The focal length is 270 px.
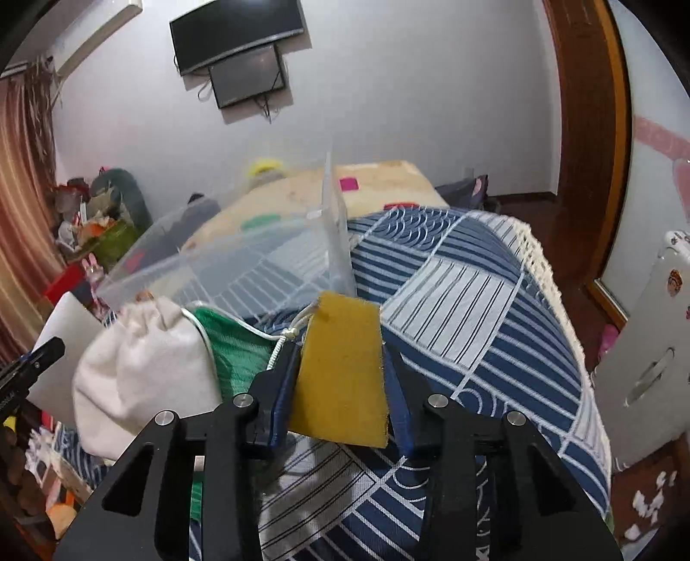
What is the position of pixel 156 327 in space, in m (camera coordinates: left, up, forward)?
(0.090, -0.020, 0.110)

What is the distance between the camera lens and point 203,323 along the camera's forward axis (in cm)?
13.1

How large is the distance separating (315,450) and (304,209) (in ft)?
0.843

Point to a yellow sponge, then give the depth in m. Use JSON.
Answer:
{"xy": [341, 371], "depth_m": 0.106}

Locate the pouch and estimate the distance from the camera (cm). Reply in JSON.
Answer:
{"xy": [142, 371], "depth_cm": 9.3}

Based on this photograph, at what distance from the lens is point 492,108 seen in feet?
3.978

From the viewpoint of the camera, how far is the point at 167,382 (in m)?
0.097

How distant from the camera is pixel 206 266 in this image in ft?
0.569

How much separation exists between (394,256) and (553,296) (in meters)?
0.155

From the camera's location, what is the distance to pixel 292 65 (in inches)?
41.88

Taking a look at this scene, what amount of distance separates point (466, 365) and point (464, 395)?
0.062 ft

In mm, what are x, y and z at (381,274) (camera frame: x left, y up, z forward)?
(-35, 10, 209)

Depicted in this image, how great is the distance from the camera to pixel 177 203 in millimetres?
1498

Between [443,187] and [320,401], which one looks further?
[443,187]

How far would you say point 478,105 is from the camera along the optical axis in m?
1.210

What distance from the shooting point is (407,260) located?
21.1cm

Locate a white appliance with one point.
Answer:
[647, 345]

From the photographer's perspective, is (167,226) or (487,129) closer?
(167,226)

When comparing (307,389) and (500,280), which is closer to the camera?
(307,389)

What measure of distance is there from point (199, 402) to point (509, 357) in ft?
0.539

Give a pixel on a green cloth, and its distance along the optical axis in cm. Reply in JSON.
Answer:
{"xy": [233, 345], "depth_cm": 13.8}
